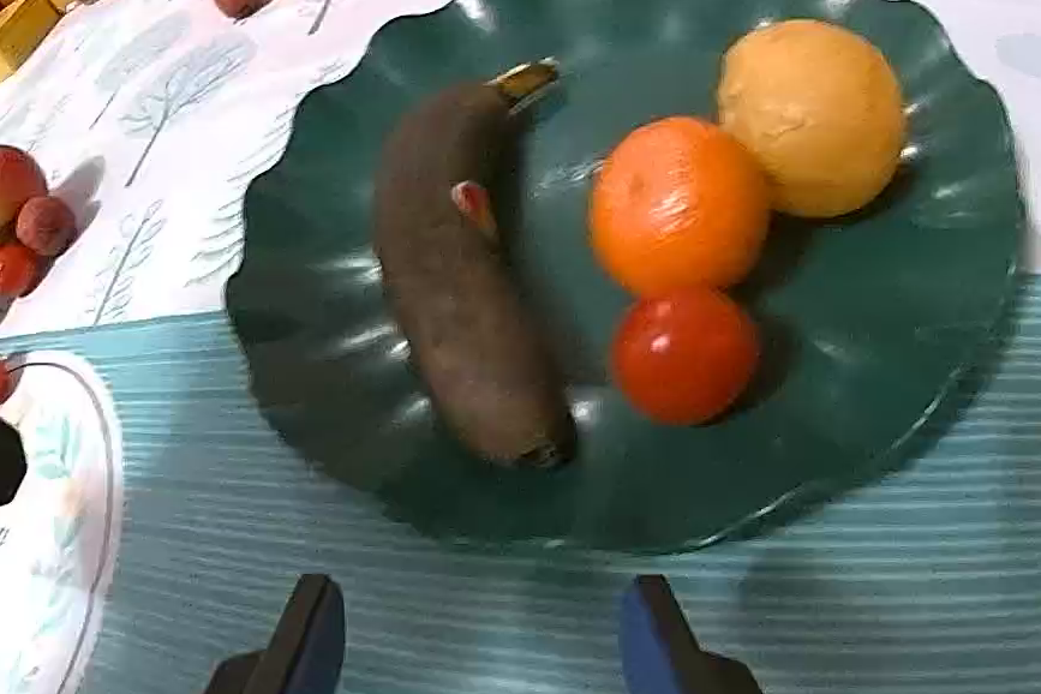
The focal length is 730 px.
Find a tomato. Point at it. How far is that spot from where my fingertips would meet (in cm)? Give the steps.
Where the fingertips would meet: pixel (486, 603), depth ≈ 12.9 cm
Tomato: pixel (686, 353), depth ≈ 15.0 cm
Forward = object depth - fingertip depth = 15.0 - 12.9 = 2.1 cm
Right of the fingertips ≈ 4.2 cm
Down from the fingertips ≈ -4.7 cm
Total distance = √(forward² + right² + down²) = √(2.1² + 4.2² + (-4.7)²) = 6.6 cm
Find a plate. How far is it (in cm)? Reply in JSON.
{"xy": [334, 294], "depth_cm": 22.4}
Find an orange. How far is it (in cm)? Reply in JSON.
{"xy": [676, 201], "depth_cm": 15.8}
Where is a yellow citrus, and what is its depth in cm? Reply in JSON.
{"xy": [815, 132], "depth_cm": 15.4}
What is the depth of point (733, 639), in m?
0.150
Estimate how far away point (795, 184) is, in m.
0.165
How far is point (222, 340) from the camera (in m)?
0.252
